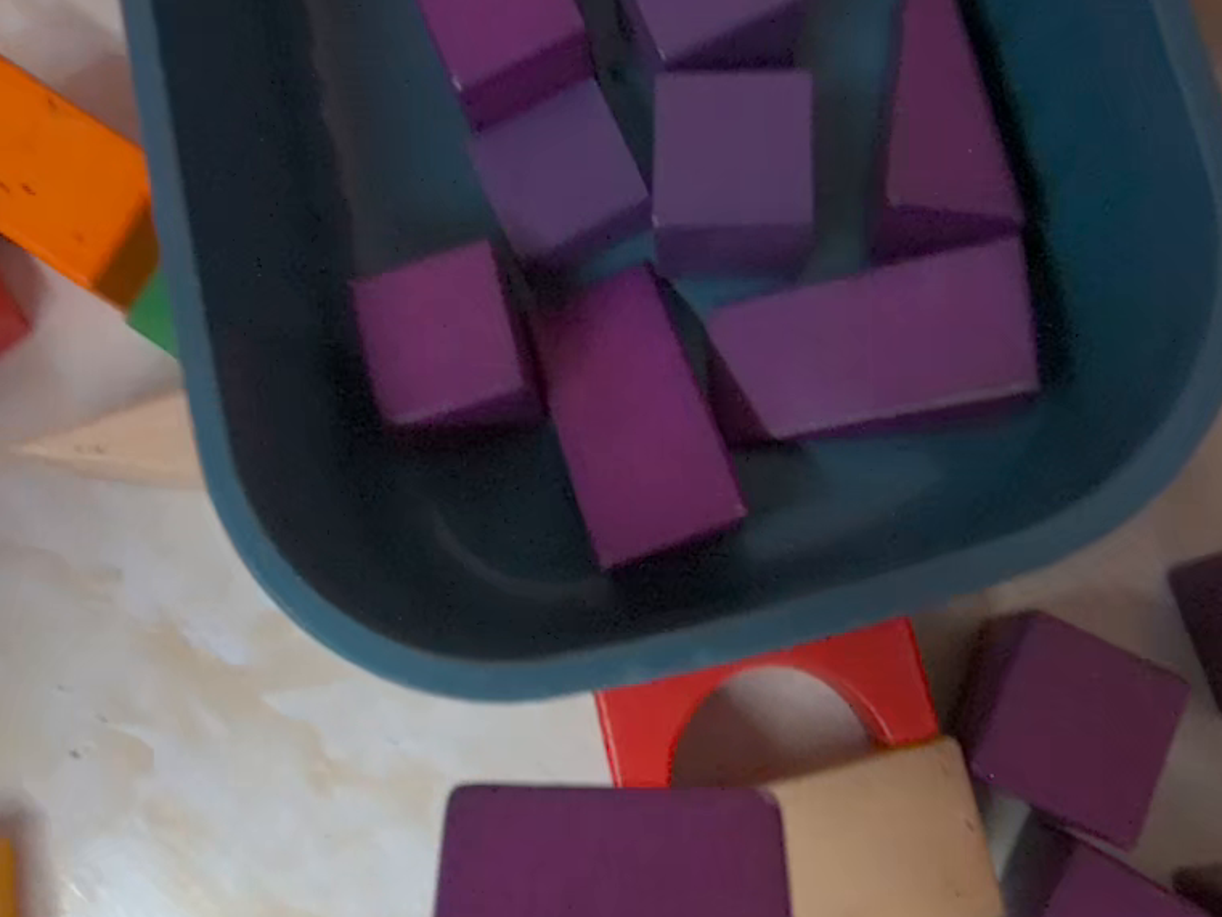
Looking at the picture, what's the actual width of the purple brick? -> 30 millimeters
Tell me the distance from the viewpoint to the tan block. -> 184 millimeters
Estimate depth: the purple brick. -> 204 millimeters
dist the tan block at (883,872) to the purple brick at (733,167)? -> 121 millimeters
